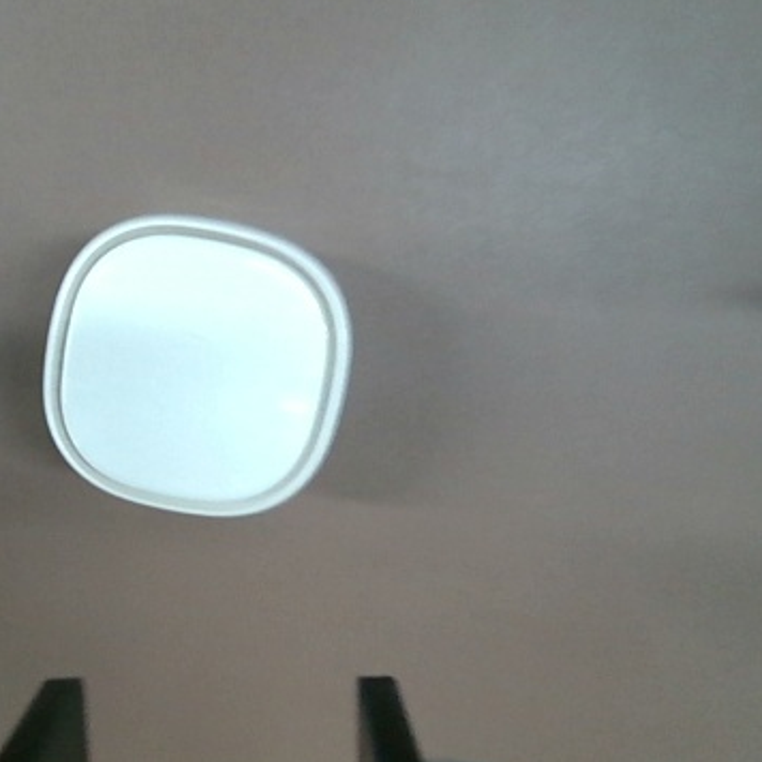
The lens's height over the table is 49 centimetres.
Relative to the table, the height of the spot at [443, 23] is 0 centimetres.
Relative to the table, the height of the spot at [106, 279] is 13 centimetres.
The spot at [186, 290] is 13 centimetres above the table.
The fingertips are 35 centimetres off the table.
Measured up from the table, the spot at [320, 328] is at 13 centimetres.
